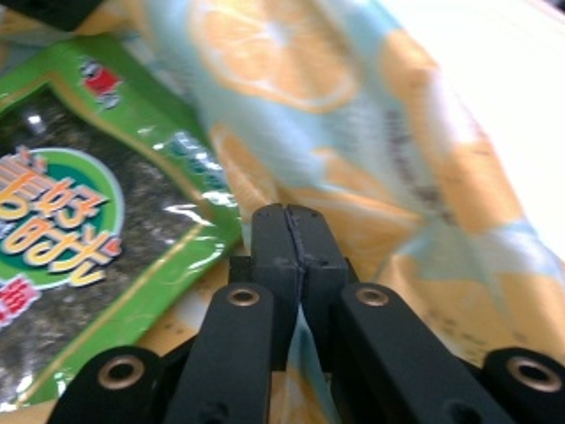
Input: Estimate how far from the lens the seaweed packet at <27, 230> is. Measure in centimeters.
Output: 11.9 centimeters, roughly.
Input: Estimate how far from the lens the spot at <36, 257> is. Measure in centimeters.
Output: 11.7 centimeters, roughly.
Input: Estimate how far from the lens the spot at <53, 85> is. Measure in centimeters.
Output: 13.7 centimeters, roughly.
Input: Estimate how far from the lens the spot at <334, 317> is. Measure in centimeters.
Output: 7.4 centimeters, roughly.
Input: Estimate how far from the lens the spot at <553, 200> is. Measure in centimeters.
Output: 19.5 centimeters, roughly.
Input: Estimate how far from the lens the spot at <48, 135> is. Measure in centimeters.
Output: 13.2 centimeters, roughly.
